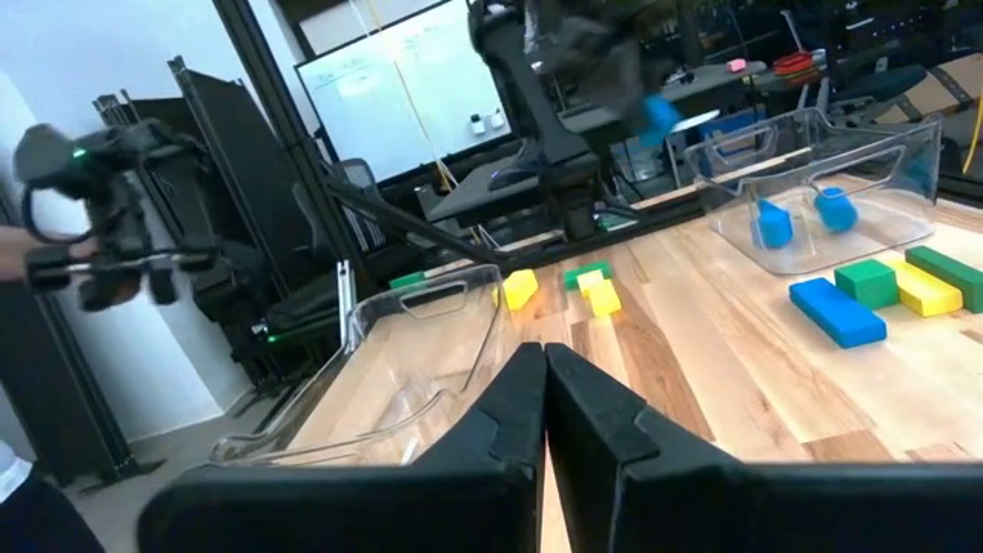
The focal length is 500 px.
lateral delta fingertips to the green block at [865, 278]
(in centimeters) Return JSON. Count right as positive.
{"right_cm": 27.0}
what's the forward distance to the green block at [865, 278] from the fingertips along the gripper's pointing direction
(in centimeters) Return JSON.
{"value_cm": 26.5}
